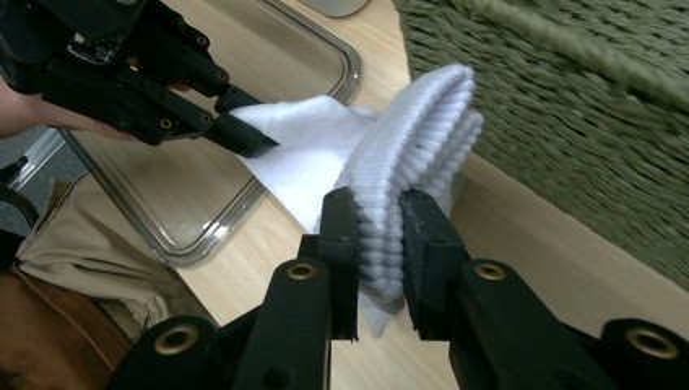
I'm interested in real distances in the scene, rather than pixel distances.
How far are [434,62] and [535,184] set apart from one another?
8.8cm

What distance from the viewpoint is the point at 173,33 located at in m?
0.20

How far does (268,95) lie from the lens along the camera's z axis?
0.875 ft

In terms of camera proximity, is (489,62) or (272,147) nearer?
(489,62)

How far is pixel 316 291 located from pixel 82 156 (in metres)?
0.32

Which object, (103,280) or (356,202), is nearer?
(356,202)

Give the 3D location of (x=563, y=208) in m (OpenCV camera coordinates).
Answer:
(0.121, 0.008, 0.193)

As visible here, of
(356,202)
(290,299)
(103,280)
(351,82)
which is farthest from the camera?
(103,280)

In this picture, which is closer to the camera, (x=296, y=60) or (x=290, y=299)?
(x=290, y=299)

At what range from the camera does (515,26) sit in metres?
0.11

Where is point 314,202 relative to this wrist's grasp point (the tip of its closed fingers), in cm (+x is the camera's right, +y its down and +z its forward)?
(-2.6, -0.2, 9.6)

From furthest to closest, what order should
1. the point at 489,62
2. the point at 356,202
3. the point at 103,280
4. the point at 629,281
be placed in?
the point at 103,280 > the point at 629,281 > the point at 489,62 > the point at 356,202

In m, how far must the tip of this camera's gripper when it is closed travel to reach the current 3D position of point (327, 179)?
0.10

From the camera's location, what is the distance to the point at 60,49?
15.0cm

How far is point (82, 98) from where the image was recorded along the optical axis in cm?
15.9

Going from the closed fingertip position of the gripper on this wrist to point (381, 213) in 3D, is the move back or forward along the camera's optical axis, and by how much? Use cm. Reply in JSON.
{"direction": "back", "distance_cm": 1.8}

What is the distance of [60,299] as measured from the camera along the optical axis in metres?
0.28

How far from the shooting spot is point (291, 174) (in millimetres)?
217

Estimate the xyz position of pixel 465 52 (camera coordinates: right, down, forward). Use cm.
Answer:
(4.8, -5.6, 13.9)

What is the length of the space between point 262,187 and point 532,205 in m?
0.17

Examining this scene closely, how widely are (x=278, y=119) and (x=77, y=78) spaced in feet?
0.31

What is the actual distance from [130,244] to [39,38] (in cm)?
19.9

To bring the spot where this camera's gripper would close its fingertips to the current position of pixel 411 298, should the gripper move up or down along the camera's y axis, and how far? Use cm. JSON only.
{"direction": "down", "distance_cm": 1.8}

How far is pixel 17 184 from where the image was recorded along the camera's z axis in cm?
129.9

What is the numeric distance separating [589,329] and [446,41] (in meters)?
0.16

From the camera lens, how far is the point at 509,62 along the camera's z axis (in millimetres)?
124

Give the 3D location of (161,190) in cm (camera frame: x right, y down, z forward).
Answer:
(-13.8, -0.3, 26.7)
